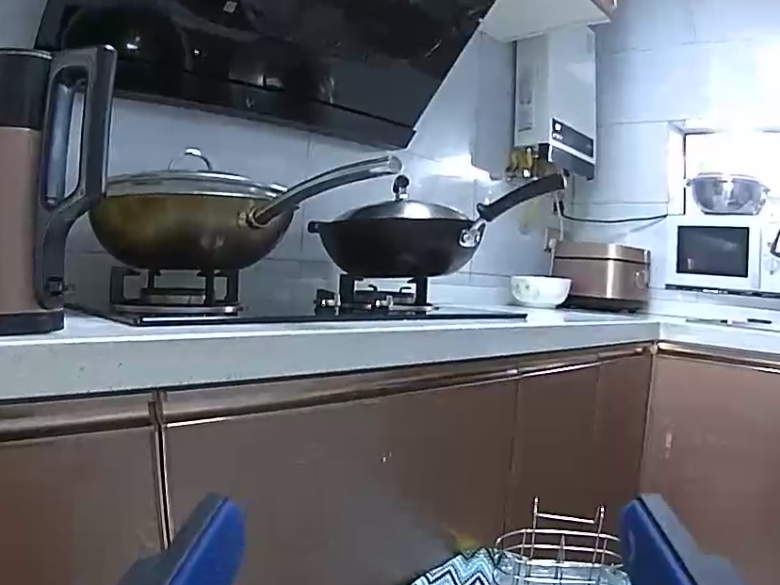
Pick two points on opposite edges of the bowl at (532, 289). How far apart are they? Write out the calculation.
Physical span ≈ 17.3 cm
Edge pixels: (511, 292), (569, 292)
Span in pixels = 569 − 511 = 58 px
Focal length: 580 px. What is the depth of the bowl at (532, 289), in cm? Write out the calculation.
Depth = focal length × physical span ÷ span in pixels = 580 × 17.3 ÷ 58 = 173.0 cm
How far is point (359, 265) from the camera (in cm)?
103.6
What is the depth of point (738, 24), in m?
1.62
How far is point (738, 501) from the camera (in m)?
1.21
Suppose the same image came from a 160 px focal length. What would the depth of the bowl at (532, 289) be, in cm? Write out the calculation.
Depth = focal length × physical span ÷ span in pixels = 160 × 17.3 ÷ 58 = 47.7 cm
